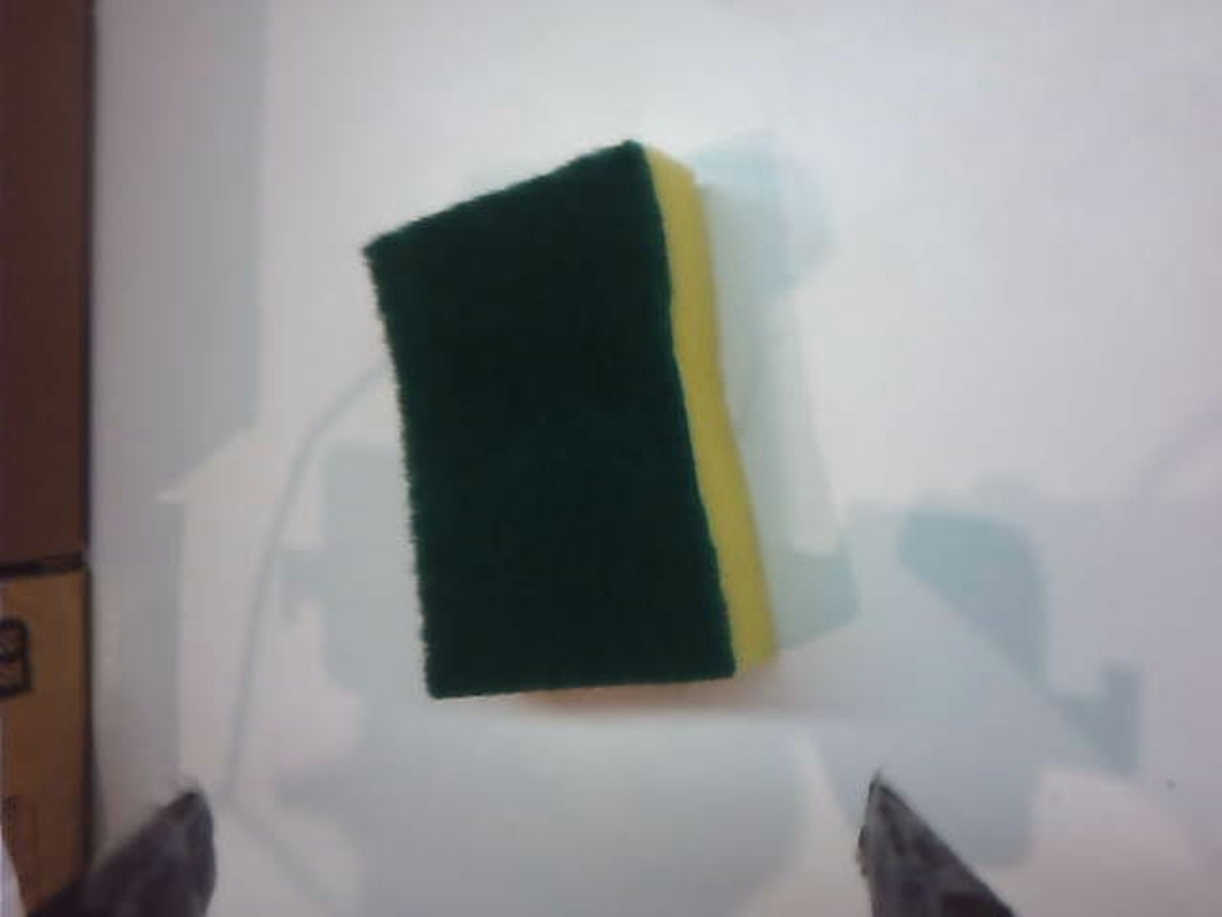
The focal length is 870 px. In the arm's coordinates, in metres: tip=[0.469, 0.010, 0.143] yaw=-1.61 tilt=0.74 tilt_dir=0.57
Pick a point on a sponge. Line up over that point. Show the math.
Sponge: pixel (587, 554)
Going straight down, the gripper lands at: (803, 651)
Gap right in the image ≈ -0.037 m
Gap up in the image ≈ 0.021 m
Image right, in the arm's axes = (cos(yaw), sin(yaw)) = (cos(-1.61), sin(-1.61)) = (-0.039, -0.999)
Image up, in the arm's axes = (-sin(yaw), cos(yaw)) = (0.999, -0.039)
Move = gap right × image right + gap up × image up = -0.037 × (-0.039, -0.999) + 0.021 × (0.999, -0.039) = (0.022, 0.036) m
Goal = tip + move = (0.469, 0.010) + (0.022, 0.036) = (0.491, 0.046) m
Distance to move = √(0.022² + 0.036²) = 0.042 m
Already lined up (within 0.02 m)? 0.042 ≥ 0.02, so no
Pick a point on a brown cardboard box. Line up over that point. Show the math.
Brown cardboard box: pixel (44, 705)
Going straight down, the gripper lands at: (803, 651)
Gap right in the image ≈ -0.233 m
Gap up in the image ≈ -0.037 m
Image right, in the arm's axes = (cos(yaw), sin(yaw)) = (cos(-1.61), sin(-1.61)) = (-0.039, -0.999)
Image up, in the arm's axes = (-sin(yaw), cos(yaw)) = (0.999, -0.039)
Move = gap right × image right + gap up × image up = -0.233 × (-0.039, -0.999) + (-0.037) × (0.999, -0.039) = (-0.028, 0.234) m
Goal = tip + move = (0.469, 0.010) + (-0.028, 0.234) = (0.441, 0.244) m
Distance to move = √((-0.028)² + 0.234²) = 0.236 m
Already lined up (within 0.02 m)? 0.236 ≥ 0.02, so no
